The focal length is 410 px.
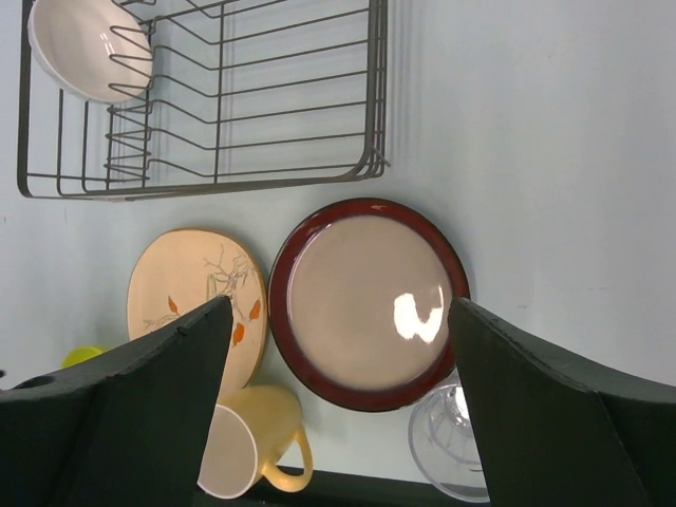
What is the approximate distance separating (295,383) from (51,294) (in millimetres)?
413

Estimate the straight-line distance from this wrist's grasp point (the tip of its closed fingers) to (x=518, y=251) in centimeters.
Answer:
26.2

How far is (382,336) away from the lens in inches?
15.72

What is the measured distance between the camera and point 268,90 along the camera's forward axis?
17.85 inches

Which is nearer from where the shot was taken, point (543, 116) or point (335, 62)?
point (543, 116)

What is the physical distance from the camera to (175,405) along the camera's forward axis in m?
0.100

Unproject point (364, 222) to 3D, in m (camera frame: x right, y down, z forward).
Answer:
(0.021, -0.034, 0.404)

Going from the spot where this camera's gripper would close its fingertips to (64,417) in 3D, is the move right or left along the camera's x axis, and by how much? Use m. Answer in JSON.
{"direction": "left", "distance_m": 0.040}

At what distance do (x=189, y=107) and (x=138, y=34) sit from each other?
96 mm

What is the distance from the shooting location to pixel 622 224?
331mm

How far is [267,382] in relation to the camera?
44.9 centimetres

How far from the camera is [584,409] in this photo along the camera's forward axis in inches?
2.59

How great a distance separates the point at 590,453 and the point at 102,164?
0.630m

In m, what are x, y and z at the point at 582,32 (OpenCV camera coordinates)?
(0.200, -0.188, 0.341)

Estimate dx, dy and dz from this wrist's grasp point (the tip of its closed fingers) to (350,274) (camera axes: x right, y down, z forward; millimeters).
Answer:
(8, 0, 262)

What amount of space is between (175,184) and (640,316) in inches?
19.52

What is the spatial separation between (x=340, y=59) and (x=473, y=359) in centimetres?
38.1

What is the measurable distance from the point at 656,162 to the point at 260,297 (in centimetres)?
37.4

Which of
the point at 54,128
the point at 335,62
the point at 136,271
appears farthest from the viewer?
the point at 54,128

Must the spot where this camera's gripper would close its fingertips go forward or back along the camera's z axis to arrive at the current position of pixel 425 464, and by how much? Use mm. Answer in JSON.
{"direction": "forward", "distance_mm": 193}

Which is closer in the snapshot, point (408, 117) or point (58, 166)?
point (408, 117)

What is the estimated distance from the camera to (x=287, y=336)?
43.0 cm

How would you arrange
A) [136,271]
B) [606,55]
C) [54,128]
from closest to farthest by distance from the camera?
[606,55] < [136,271] < [54,128]

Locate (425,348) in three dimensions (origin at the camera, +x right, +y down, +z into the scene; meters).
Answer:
(0.076, 0.085, 0.384)

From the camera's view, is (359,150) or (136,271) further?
(136,271)

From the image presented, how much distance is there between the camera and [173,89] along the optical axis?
0.505 metres

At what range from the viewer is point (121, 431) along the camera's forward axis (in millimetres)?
77
